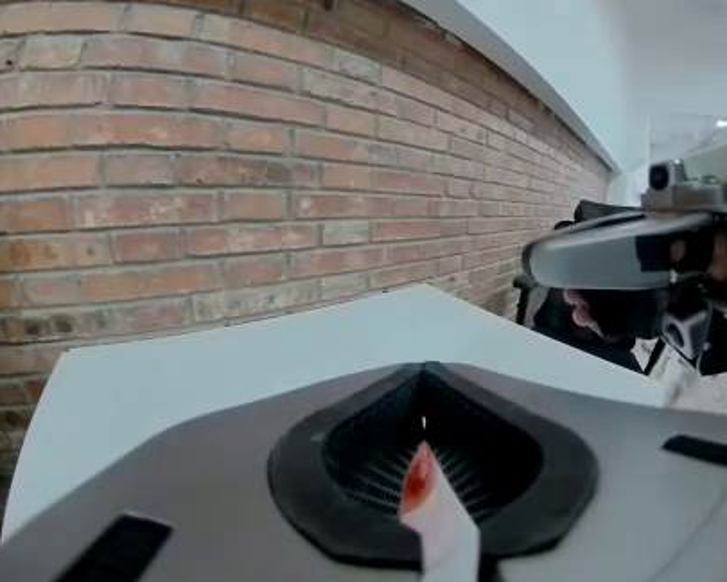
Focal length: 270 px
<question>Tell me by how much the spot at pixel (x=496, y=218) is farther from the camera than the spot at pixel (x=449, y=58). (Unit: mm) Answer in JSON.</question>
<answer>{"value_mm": 334}</answer>
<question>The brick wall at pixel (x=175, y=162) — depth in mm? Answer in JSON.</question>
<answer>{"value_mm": 361}</answer>
